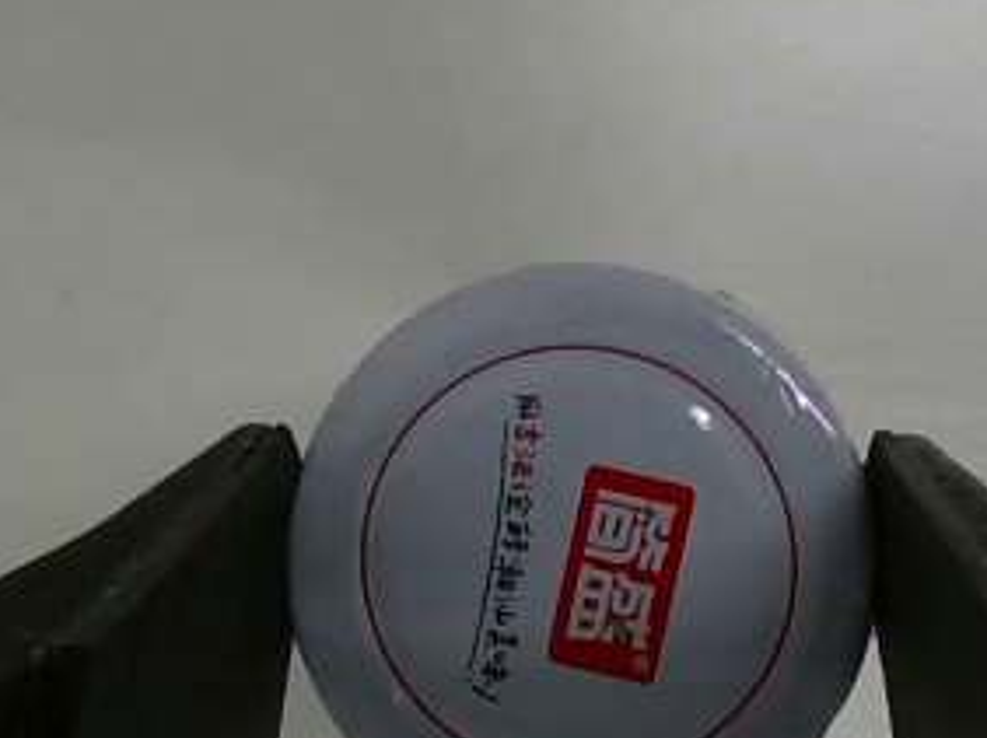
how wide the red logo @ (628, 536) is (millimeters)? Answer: Approx. 10 millimeters.
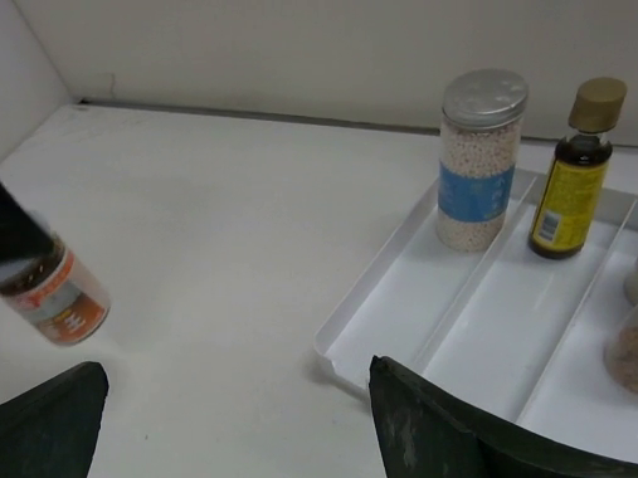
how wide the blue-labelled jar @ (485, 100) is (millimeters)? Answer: Approx. 55 millimeters.
